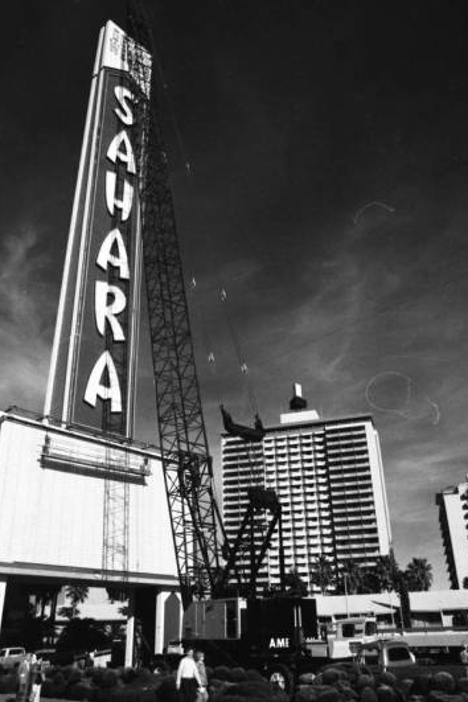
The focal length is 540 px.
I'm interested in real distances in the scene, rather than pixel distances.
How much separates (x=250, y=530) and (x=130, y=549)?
11947 mm

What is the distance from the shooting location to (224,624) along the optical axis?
1097 inches

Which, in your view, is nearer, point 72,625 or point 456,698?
point 456,698

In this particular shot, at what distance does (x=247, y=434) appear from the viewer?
43.1 meters

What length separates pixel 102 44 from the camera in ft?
190

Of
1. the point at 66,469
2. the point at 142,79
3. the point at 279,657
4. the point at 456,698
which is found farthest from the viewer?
the point at 142,79

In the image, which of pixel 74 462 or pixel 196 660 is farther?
pixel 74 462

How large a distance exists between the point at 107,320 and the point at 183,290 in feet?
25.9

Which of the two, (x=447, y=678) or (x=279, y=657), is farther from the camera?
(x=279, y=657)

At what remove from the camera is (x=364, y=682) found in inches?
653

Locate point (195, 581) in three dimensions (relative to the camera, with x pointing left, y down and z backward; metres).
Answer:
(3.18, 18.69, -43.57)

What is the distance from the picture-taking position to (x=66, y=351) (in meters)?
45.3

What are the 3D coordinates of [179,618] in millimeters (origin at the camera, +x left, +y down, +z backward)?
(4701, 22816, -45792)

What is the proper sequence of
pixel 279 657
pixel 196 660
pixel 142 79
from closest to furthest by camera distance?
pixel 196 660 → pixel 279 657 → pixel 142 79

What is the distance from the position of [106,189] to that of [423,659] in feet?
149

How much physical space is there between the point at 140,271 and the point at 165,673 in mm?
35745

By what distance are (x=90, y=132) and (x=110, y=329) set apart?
2056cm

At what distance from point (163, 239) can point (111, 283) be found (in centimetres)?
701

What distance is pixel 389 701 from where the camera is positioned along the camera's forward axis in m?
15.3

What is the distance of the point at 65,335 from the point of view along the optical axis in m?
45.7

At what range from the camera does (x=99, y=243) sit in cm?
4944

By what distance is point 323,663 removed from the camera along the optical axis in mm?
25095

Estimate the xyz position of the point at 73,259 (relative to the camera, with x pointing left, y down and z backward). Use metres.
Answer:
(14.44, -8.21, -48.19)
